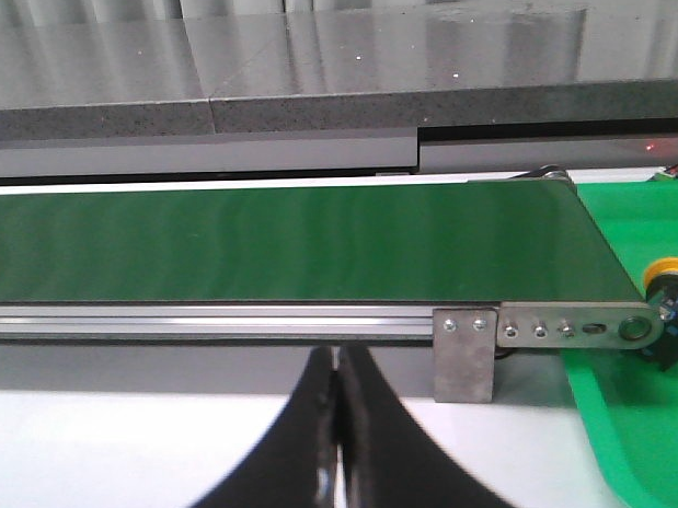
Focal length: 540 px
Measured from the camera, the point at column 418, row 251 is 34.2 centimeters away.
Measured from the camera, the point at column 256, row 153 is 60.5 centimeters away.
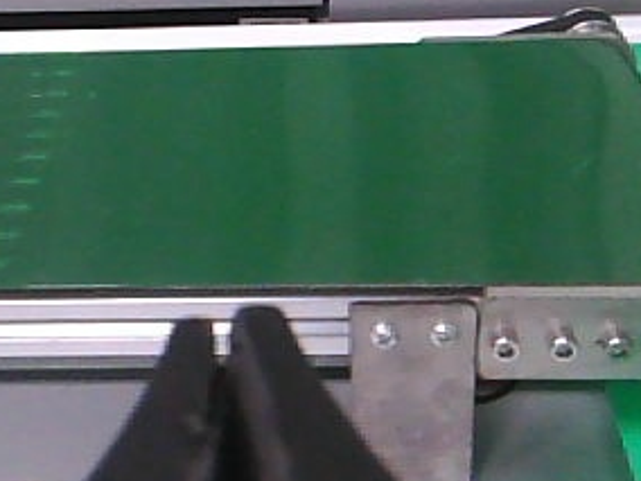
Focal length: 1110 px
Measured from the camera, the point at column 256, row 125 is 37.8 centimeters away.
Measured from the camera, the point at column 569, row 265 is 31.4 centimeters away.
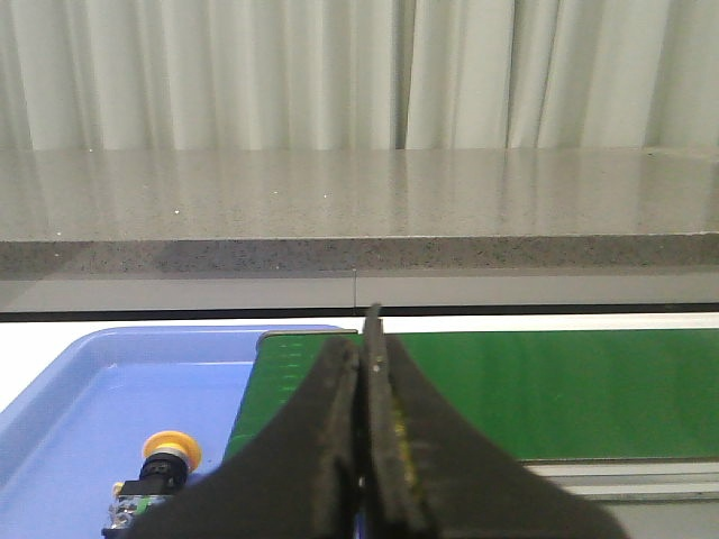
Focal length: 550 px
Measured from the camera, the point at column 279, row 45 is 106.2 centimeters away.
Measured from the camera, the point at column 37, row 147 is 114.2 centimeters away.
